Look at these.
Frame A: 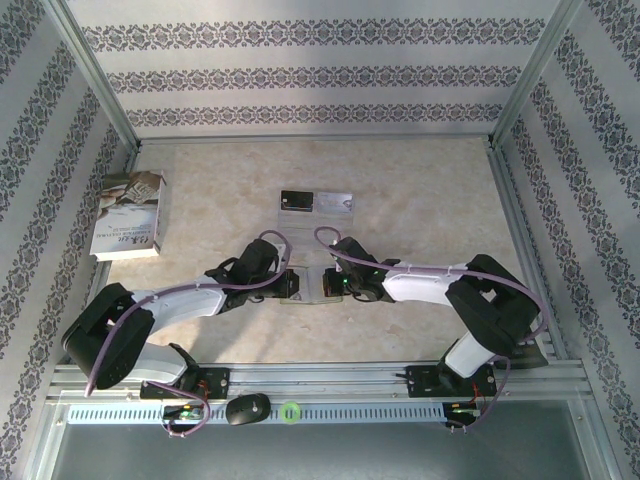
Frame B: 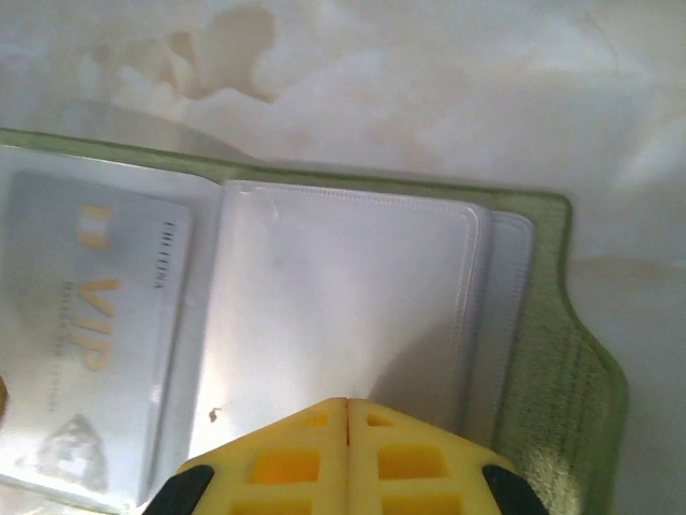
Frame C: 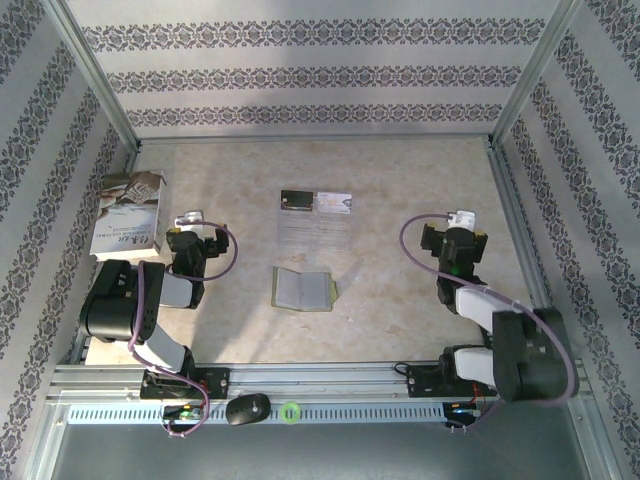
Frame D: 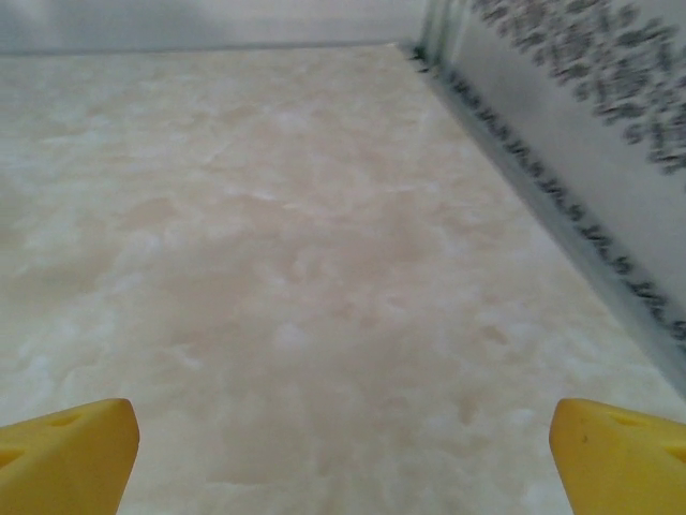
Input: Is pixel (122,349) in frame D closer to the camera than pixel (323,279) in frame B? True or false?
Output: false
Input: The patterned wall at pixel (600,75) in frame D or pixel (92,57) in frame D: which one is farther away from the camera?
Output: pixel (92,57) in frame D
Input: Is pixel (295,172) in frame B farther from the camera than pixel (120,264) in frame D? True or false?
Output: false
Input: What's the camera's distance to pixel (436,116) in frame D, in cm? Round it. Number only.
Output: 37
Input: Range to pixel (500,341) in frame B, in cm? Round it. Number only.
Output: 9
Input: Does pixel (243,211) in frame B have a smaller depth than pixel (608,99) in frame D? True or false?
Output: true
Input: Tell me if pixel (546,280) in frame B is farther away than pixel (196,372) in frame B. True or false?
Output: false
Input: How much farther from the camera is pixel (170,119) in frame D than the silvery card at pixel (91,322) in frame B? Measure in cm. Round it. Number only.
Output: 21
